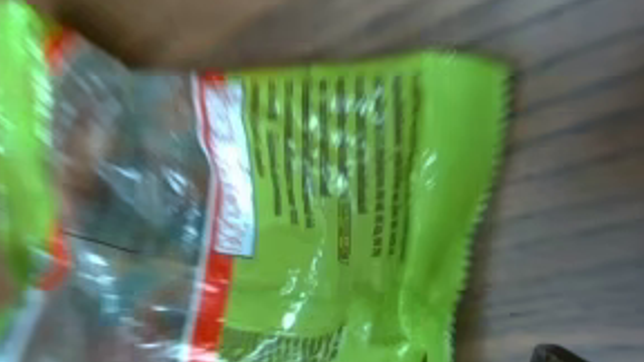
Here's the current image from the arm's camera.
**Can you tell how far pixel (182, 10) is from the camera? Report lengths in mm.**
238 millimetres

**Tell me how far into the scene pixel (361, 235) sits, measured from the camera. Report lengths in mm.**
205 millimetres

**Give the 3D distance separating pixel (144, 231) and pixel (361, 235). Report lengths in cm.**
6.7 centimetres

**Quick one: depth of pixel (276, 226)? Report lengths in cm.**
21.0 centimetres

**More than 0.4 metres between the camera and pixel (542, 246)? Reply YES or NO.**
NO

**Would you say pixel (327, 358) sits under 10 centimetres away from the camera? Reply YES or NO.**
NO

